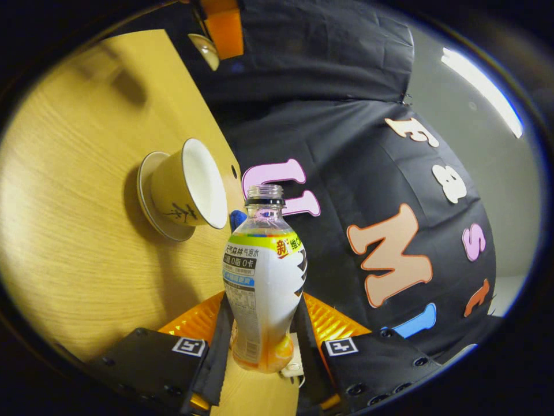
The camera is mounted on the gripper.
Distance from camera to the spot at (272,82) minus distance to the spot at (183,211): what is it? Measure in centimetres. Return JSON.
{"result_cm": 55.7}

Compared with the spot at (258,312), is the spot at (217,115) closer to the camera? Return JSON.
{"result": false}

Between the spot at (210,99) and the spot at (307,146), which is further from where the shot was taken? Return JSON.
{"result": "spot at (307,146)"}

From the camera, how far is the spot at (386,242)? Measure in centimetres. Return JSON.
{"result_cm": 60.3}

